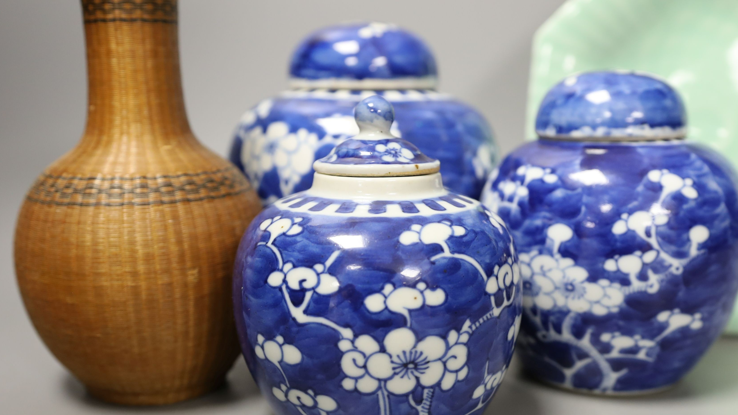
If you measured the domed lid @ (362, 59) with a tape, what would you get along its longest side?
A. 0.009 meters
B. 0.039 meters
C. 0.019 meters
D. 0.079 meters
D. 0.079 meters
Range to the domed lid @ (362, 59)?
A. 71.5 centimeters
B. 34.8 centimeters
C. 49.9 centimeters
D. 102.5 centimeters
A. 71.5 centimeters
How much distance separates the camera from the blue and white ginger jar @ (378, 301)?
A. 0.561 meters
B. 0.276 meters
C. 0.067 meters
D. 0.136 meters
A. 0.561 meters
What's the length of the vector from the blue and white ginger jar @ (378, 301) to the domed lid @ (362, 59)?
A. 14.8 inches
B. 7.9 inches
B. 7.9 inches
